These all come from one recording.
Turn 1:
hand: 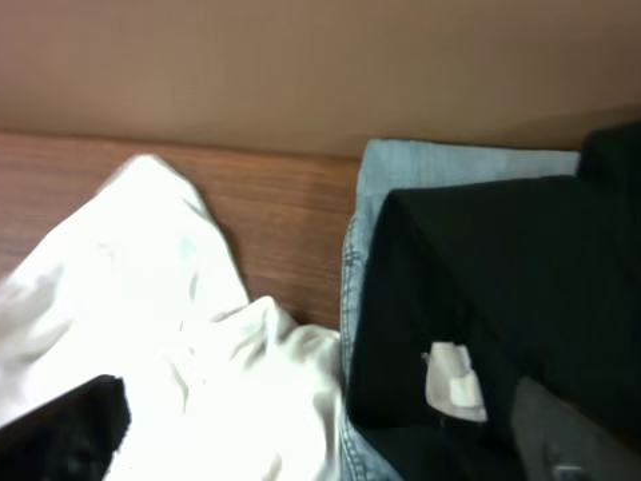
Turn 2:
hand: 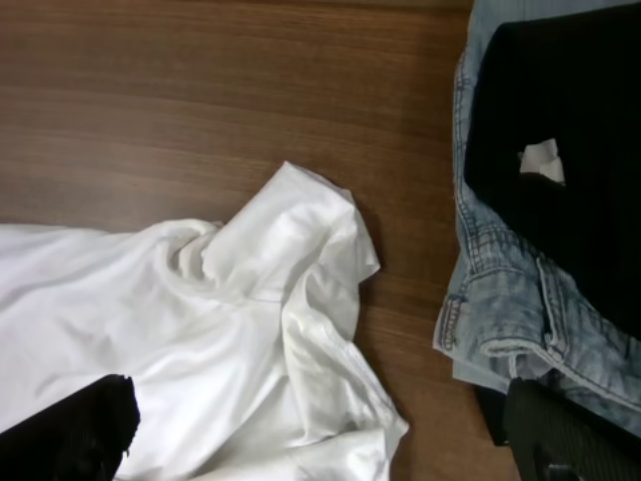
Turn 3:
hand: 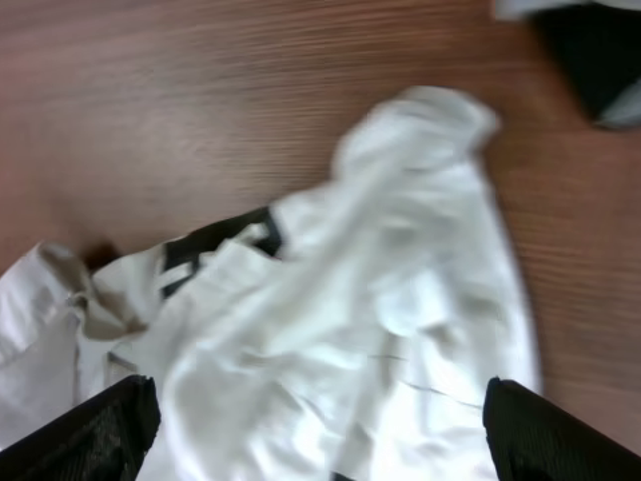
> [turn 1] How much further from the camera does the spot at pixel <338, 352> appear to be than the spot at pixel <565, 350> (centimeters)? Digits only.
4.1
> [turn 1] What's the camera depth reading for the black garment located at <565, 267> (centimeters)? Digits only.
16.8
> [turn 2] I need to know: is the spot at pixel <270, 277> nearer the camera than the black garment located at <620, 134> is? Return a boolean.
False
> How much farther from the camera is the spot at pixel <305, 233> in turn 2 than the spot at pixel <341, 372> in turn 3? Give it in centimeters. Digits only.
10.8
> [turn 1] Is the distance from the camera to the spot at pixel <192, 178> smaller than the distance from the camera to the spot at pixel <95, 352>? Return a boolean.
False
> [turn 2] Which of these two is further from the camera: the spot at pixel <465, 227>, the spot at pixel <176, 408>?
spot at pixel <176, 408>
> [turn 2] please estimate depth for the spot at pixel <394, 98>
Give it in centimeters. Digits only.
33.2
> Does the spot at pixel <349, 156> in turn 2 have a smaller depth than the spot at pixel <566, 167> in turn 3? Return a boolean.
False
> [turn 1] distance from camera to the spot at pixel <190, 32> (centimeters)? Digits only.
20.0
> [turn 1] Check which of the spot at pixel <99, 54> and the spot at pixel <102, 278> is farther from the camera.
spot at pixel <102, 278>
